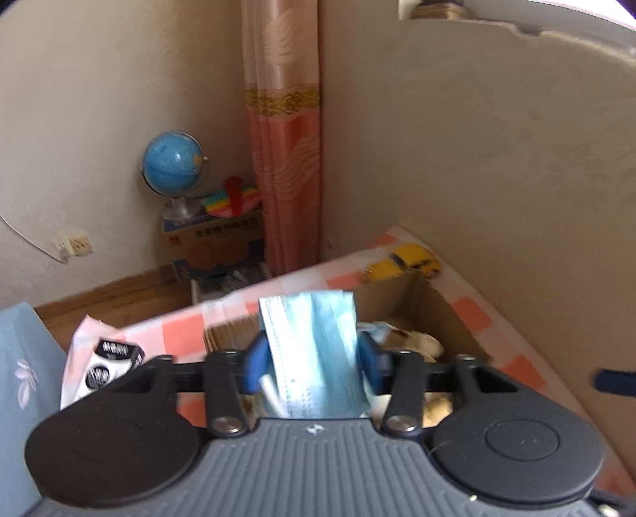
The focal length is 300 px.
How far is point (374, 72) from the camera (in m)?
0.445
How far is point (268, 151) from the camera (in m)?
0.686
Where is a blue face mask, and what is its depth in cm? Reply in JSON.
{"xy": [310, 329], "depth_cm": 13.2}
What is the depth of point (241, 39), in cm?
76.3
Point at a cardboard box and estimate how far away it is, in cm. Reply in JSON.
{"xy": [206, 245], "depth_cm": 91.3}
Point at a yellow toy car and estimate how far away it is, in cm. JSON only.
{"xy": [405, 257], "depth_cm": 37.8}
